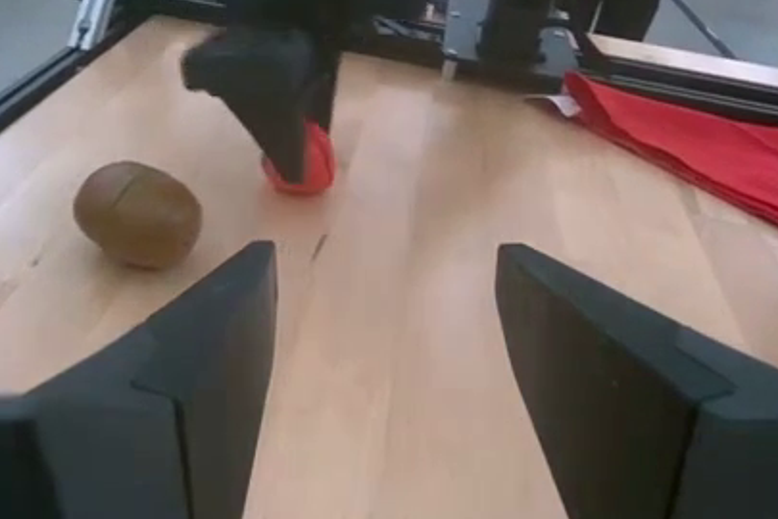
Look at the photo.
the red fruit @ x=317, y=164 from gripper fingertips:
11 inches
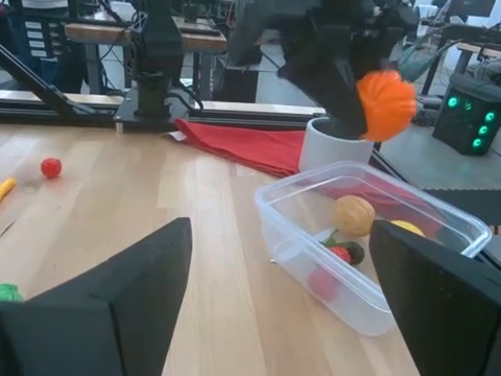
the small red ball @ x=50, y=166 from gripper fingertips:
16 inches
